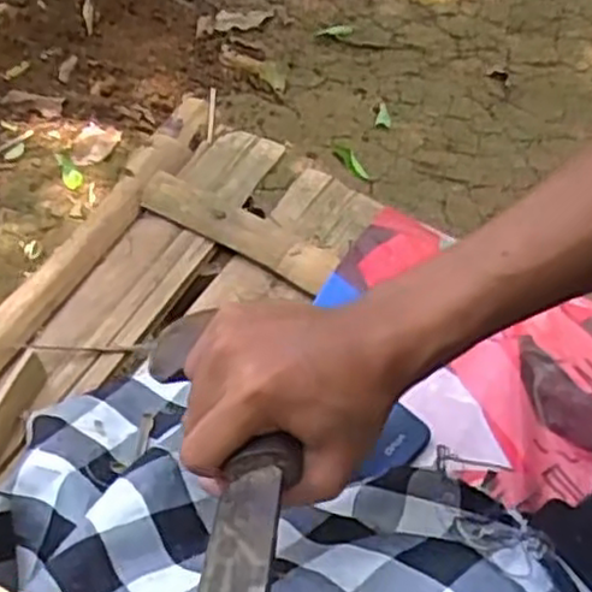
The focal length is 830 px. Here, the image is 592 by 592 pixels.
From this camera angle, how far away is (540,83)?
1537 mm

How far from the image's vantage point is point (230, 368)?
1.171 ft

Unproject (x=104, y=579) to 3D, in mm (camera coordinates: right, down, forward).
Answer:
(-91, 135, 389)

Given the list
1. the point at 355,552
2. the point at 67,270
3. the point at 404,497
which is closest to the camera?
the point at 355,552

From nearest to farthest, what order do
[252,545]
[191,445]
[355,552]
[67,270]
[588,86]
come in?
1. [252,545]
2. [191,445]
3. [355,552]
4. [67,270]
5. [588,86]

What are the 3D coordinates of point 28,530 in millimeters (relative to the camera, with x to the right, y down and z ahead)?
(-158, 138, 479)

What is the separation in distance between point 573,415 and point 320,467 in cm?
28.2

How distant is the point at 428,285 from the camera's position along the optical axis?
1.325ft

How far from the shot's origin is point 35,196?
1.285 m

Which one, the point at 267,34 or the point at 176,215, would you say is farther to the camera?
the point at 267,34

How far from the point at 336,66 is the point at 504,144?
34.1 centimetres

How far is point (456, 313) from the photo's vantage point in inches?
15.56

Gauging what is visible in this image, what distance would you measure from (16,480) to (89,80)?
1.130m

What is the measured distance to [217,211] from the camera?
0.648 m

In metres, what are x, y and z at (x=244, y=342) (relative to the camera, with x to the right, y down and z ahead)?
(-0.023, 0.021, 0.367)

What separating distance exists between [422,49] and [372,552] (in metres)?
1.358

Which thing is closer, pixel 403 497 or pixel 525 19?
pixel 403 497

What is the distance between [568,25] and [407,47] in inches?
13.07

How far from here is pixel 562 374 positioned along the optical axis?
59.2 centimetres

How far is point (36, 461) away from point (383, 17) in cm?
135.9

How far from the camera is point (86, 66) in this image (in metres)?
1.487

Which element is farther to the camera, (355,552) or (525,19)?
(525,19)

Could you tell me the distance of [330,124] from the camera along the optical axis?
145.3 cm
